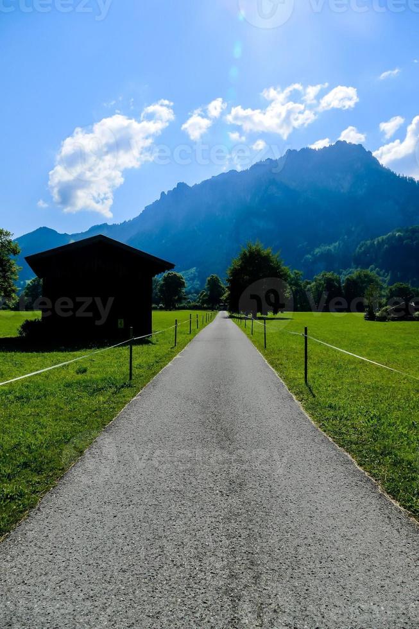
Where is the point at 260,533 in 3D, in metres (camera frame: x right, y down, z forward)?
(0.47, 2.02, 2.96)

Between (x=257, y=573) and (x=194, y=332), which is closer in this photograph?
(x=257, y=573)

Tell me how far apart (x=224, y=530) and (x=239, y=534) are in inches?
5.6

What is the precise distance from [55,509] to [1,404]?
5.35m

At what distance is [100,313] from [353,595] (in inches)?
834

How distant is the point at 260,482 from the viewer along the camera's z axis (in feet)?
12.9

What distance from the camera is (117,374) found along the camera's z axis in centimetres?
1042

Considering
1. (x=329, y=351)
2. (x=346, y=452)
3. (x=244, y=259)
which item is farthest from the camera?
(x=244, y=259)

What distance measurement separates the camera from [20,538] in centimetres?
291

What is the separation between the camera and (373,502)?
11.5 ft

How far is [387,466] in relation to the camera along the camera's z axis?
4375 mm

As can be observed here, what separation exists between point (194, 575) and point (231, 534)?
578mm

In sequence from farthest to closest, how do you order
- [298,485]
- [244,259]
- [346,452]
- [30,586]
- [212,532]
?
1. [244,259]
2. [346,452]
3. [298,485]
4. [212,532]
5. [30,586]

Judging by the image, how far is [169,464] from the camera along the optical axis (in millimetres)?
4391

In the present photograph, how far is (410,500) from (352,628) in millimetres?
1957

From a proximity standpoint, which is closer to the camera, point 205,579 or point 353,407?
point 205,579

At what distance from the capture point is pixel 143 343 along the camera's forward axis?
19.6 metres

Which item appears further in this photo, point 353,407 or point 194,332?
point 194,332

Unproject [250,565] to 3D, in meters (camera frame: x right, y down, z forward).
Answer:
(0.33, 2.00, 2.56)

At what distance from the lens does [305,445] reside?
5094mm

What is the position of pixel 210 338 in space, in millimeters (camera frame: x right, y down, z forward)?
(88, 1655, 22031)

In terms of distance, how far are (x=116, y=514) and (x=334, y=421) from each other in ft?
14.8

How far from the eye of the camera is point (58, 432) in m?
5.56
